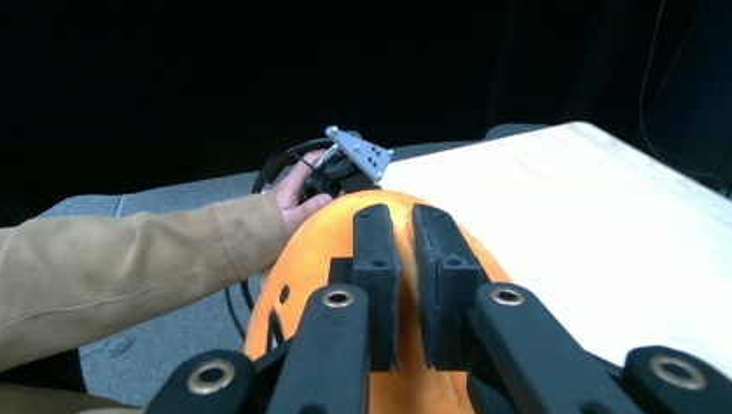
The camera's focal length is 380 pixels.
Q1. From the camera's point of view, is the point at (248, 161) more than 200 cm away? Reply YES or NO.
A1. NO

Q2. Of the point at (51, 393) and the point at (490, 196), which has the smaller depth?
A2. That's the point at (51, 393).

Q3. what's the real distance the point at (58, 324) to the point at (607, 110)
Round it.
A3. I get 179 cm.

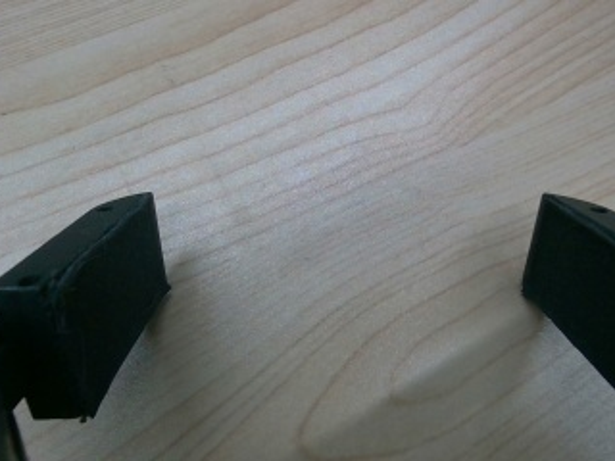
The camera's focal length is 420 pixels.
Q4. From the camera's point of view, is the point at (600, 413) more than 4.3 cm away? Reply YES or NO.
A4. YES

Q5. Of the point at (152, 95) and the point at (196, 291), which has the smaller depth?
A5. That's the point at (196, 291).

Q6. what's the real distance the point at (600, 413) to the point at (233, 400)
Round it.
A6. I get 8 cm.

